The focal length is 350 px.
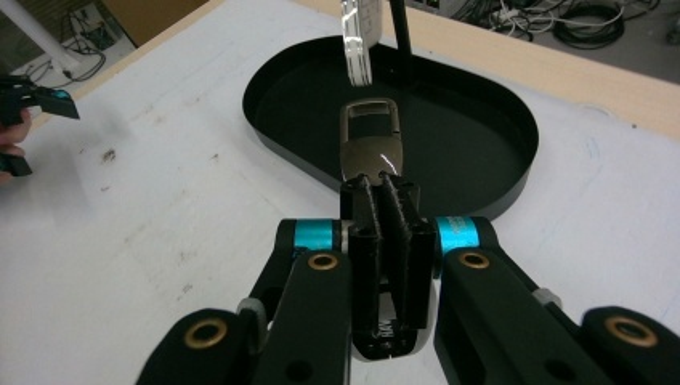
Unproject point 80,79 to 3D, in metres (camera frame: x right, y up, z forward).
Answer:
(-1.301, 0.567, 1.741)

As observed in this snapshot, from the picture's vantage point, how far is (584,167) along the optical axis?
0.873 feet

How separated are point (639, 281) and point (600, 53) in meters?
1.261

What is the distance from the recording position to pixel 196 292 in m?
0.286

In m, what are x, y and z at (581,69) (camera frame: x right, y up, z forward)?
(0.243, 0.123, 0.347)

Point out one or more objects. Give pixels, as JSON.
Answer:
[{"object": "metal clip", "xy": [369, 143]}]

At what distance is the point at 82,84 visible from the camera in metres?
1.711

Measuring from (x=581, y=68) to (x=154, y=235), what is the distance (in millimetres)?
452

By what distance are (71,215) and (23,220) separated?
69mm

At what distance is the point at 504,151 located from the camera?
289 millimetres

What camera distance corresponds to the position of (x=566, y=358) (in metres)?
0.047

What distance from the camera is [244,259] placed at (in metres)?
0.293

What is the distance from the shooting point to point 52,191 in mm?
411

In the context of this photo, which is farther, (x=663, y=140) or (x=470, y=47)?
(x=470, y=47)

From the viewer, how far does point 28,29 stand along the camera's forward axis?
5.597 feet

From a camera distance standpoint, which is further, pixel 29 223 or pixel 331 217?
pixel 29 223

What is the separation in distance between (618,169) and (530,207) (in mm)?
72

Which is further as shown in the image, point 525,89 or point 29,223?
point 29,223
